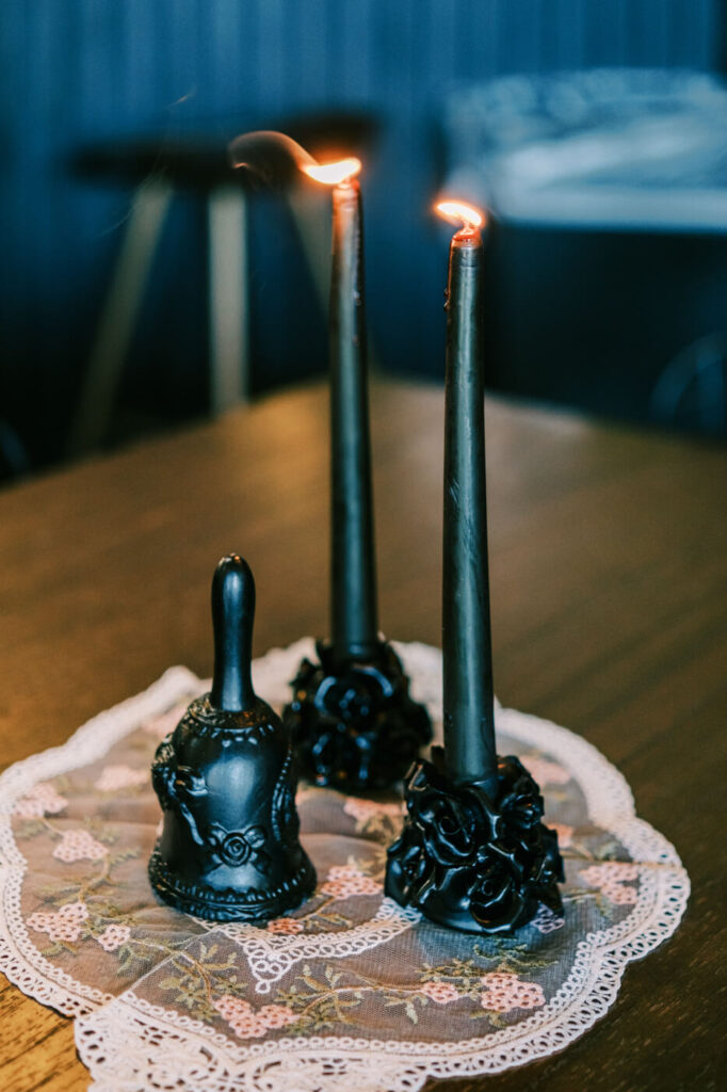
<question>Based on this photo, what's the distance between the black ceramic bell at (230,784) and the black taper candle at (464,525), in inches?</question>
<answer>~5.4 in</answer>
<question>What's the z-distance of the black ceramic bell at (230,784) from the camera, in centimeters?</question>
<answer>~75.4 cm</answer>
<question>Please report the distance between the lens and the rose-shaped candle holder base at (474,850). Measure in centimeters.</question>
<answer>~76.3 cm</answer>
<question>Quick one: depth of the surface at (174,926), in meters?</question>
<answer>~0.776 m</answer>
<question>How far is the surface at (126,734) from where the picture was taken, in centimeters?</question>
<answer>~93.3 cm</answer>
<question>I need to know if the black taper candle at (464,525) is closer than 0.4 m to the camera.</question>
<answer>no</answer>
